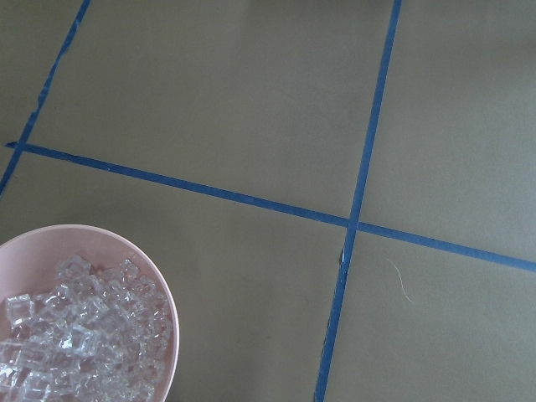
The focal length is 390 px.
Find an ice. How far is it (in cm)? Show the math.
Location: (19, 306)
Endpoints: (17, 295), (22, 322)
Size in the image = sqrt((22 - 17)**2 + (322 - 295)**2) = 27 px
Actual size ~ 2.6 cm
Depth = focal length * actual size / size in the image = 390 * 2.6 / 27 = 37.6 cm
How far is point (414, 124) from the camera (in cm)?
46.4
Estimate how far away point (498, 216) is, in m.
0.434
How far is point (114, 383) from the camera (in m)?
0.355
